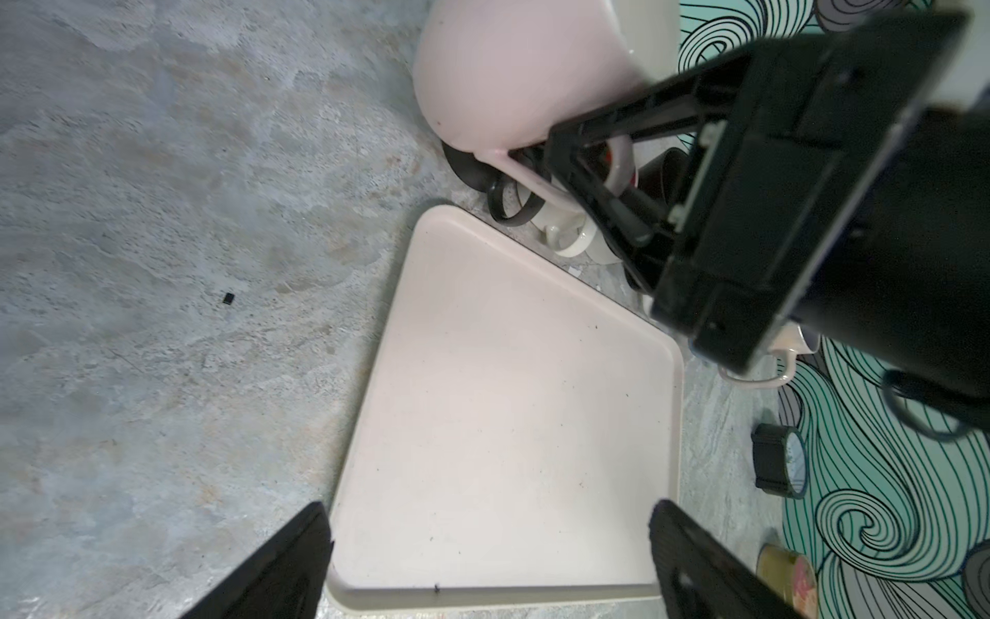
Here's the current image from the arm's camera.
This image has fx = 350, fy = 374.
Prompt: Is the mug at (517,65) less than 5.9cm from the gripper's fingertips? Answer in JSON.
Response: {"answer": false}

